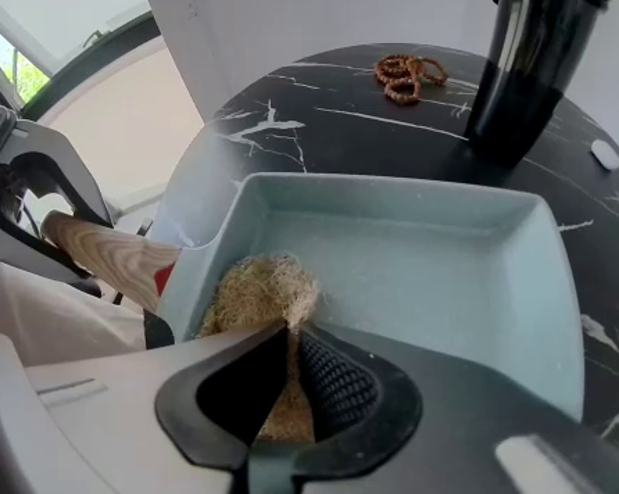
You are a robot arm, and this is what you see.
Q1. How far does the tan fibre scrubber located at column 256, row 287 lie from the point of view of this shot (centimeters)?
A1. approximately 12.4 cm

Q2. Which one is more in the foreground, pixel column 118, row 178 or pixel column 244, row 240?
A2. pixel column 244, row 240

Q3. Length of the straight line joining the tan fibre scrubber located at column 256, row 287 and pixel column 244, row 240 (centimeters)?
A3. approximately 3.0 cm

Q4. What's the distance to pixel column 405, row 260 from the camera position (centimeters)?
A4. approximately 12.8 cm

Q5. Find the depth of pixel column 235, row 296. Give it in centimeters.
A5. approximately 12.1 cm

Q6. Tell me how far into the scene pixel column 460, row 294 sits, measured from the camera. Give it in centimeters.
A6. approximately 11.5 cm

Q7. What's the distance to pixel column 297, row 218 from the camera position (centimeters)?
A7. approximately 14.7 cm

